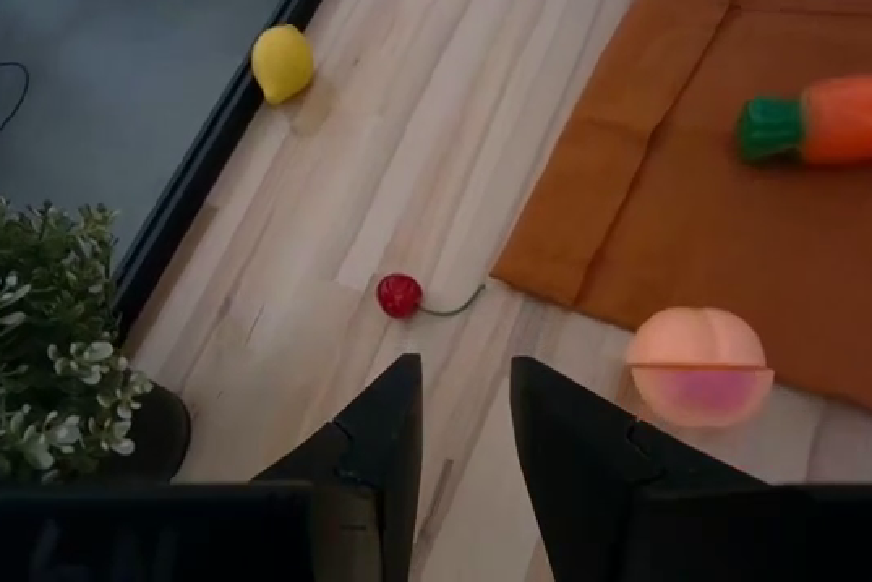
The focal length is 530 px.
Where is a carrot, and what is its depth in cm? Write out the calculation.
Position in the image: (846, 119)
Edges: (834, 78), (834, 164)
Size in the image = 164 - 78 = 86 px
Actual size: about 4.0 cm
Distance = focal length * actual size / size in the image = 530 * 4.0 / 86 = 24.7 cm
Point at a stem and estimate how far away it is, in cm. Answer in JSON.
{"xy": [443, 313], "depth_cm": 29.8}
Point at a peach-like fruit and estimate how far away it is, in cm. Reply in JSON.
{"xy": [696, 367], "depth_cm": 20.3}
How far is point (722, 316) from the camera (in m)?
0.212
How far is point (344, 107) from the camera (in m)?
0.384
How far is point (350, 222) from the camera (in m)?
0.343
